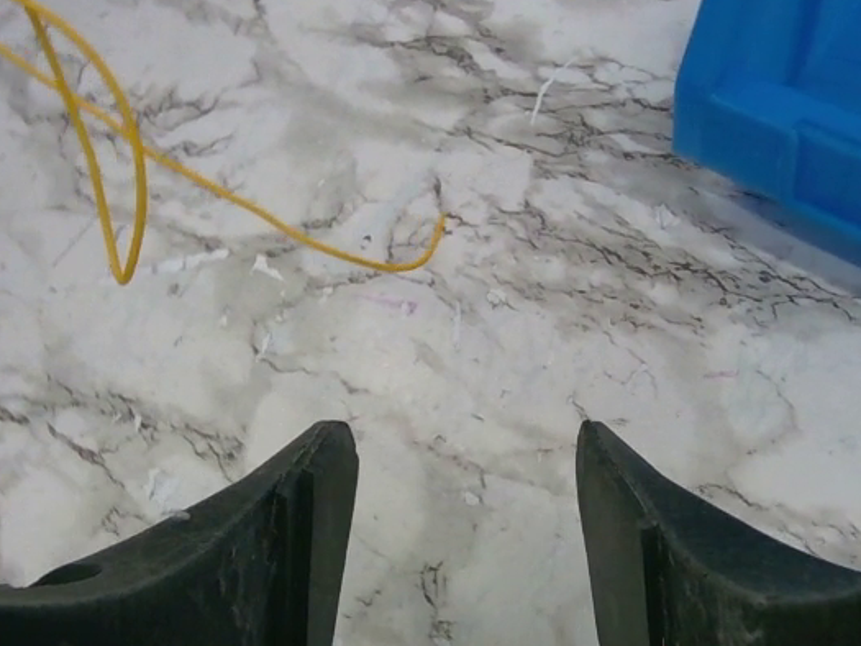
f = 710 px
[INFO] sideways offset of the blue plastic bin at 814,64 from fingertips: right: 0.131 meters
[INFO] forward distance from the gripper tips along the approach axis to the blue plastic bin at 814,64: 0.175 meters
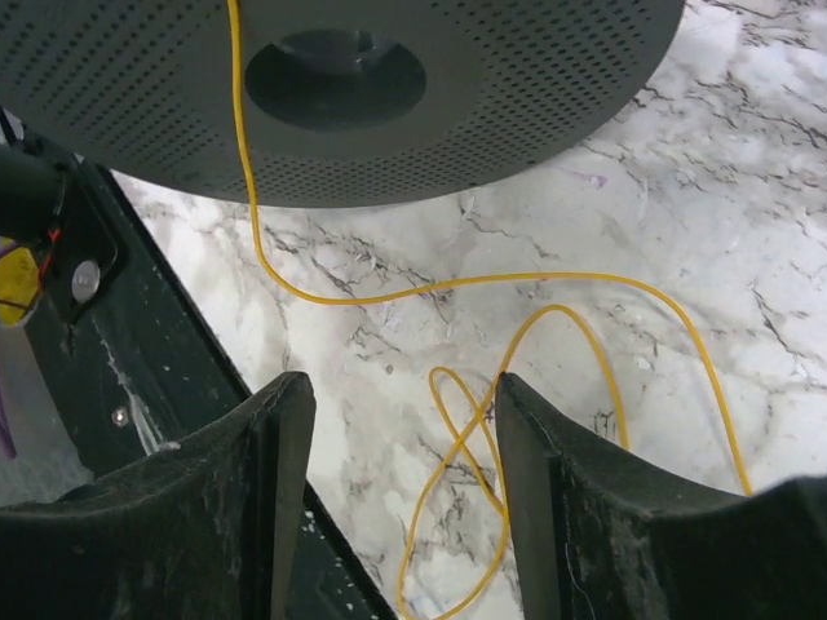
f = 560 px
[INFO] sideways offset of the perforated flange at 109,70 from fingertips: left: 0.076 meters
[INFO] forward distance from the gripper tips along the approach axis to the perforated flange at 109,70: 0.061 meters
